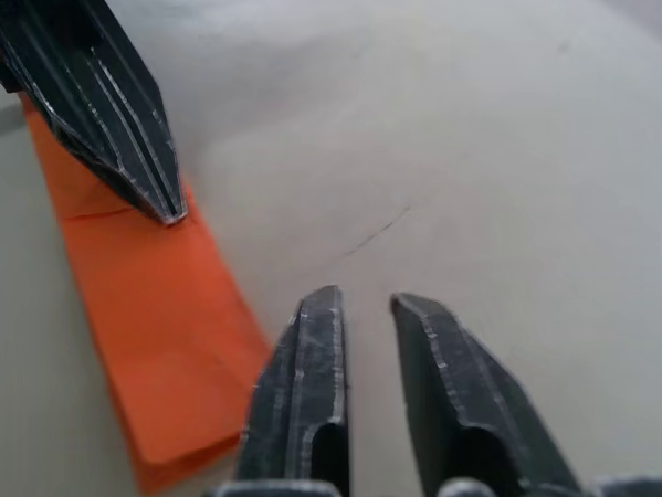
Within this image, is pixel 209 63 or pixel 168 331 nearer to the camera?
pixel 168 331

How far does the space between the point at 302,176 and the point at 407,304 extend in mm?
75

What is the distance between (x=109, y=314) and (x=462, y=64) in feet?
0.590

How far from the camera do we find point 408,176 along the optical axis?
0.156 metres

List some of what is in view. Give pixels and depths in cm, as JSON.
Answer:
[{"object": "paper", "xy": [151, 308], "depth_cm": 11.2}]

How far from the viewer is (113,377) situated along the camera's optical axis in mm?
100

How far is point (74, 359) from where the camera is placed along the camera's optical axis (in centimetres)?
10.9

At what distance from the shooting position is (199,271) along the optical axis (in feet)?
0.397

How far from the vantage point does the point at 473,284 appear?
132 millimetres

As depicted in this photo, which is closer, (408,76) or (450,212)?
(450,212)

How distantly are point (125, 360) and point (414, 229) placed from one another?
0.301 ft

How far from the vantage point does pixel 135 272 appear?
0.118 meters

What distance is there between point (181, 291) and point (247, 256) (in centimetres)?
2.3

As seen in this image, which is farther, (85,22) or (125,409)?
(85,22)

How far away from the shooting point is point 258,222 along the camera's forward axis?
138mm

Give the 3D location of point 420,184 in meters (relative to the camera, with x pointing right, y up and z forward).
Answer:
(0.032, 0.022, 0.154)

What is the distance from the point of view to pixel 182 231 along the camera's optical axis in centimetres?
12.9

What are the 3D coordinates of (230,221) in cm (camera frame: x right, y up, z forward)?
(-3.2, 0.8, 13.8)
